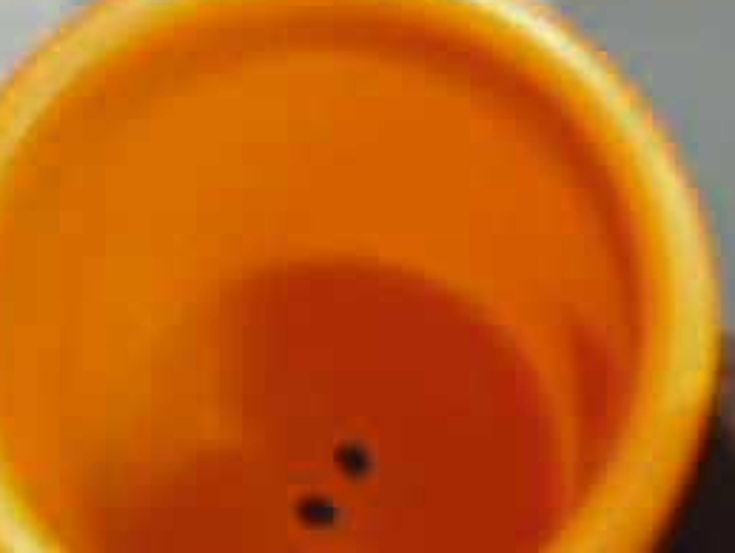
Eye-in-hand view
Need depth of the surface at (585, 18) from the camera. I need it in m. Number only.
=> 0.203
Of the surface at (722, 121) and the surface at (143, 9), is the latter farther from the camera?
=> No.
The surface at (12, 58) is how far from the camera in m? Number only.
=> 0.201
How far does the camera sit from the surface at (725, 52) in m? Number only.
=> 0.203
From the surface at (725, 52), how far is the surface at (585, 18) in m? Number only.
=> 0.016
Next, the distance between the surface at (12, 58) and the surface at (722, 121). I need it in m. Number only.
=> 0.079
